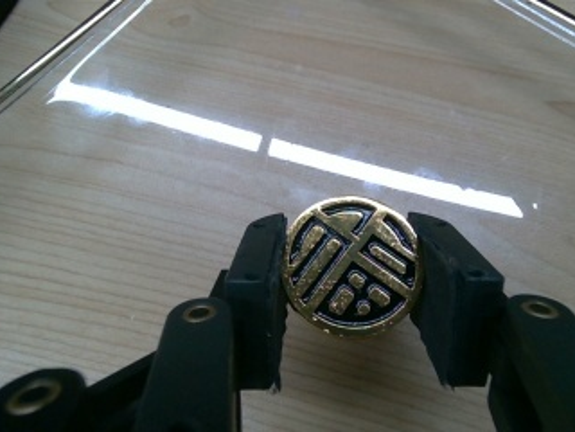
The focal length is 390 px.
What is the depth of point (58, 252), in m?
0.134
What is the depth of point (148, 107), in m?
0.154
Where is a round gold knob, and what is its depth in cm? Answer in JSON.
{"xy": [349, 256], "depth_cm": 8.4}
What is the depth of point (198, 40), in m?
0.166
